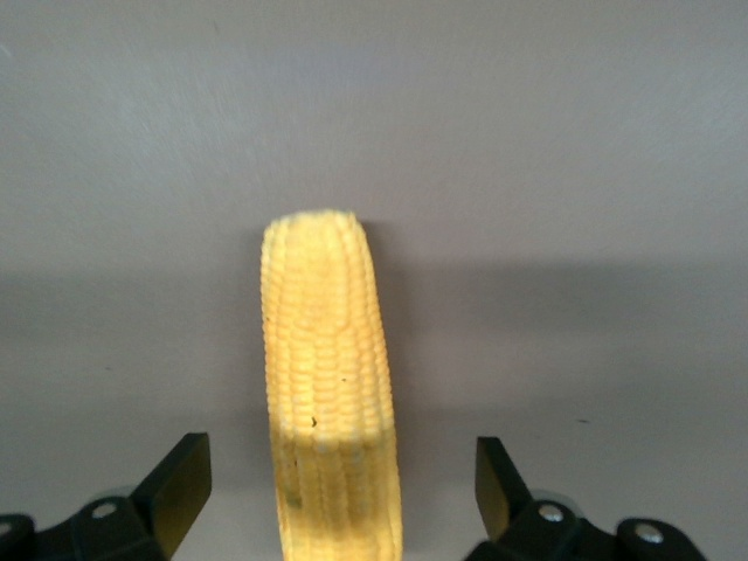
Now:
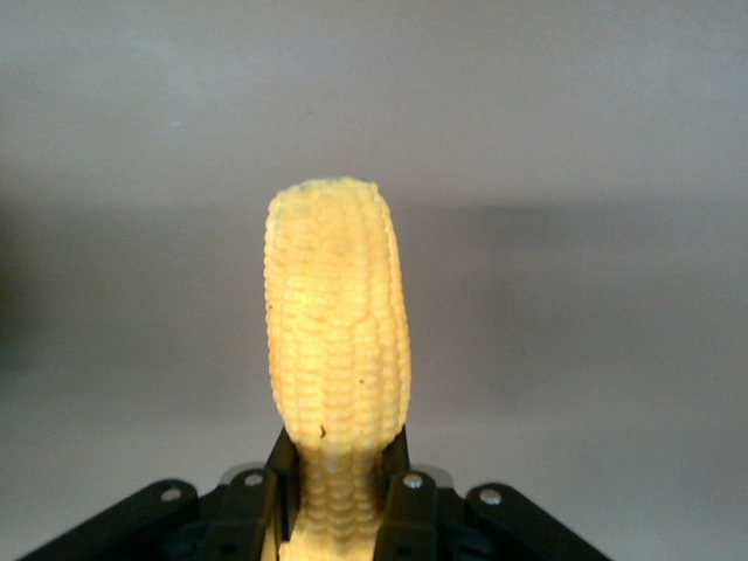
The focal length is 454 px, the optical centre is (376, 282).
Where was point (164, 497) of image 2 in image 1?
on the gripper
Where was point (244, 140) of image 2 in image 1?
[110, 79]
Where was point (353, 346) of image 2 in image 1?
moved
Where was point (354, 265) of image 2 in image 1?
moved
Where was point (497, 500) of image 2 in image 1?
on the gripper
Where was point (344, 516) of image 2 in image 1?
moved
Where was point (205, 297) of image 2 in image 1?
[50, 338]
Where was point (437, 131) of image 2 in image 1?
[420, 57]
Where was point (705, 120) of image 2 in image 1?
out of view
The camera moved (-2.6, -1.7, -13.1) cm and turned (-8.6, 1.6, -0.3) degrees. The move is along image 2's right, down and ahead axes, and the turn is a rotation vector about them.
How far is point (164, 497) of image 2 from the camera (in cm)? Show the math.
In image 1: it moves with the camera, so can't triangulate
Depth: about 10.7 cm
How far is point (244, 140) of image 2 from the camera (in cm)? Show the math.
In image 1: (110, 79)
Lens distortion: small
With the camera's turn undone = (110, 79) rotated by (8.6, -1.6, 0.3) degrees = (70, -16)
Disparity in x = 70 - 244 = -174 px
Pixels from centre = 70 - 376 = -306 px
Depth = (focal length * move right - pixels from centre * move ahead) / disparity = (454 * (-2.6) - (-306) * (-13.1)) / (-174) = (-1180.4 - 4008.6) / (-174) = -5189 / (-174) = 29.8 cm
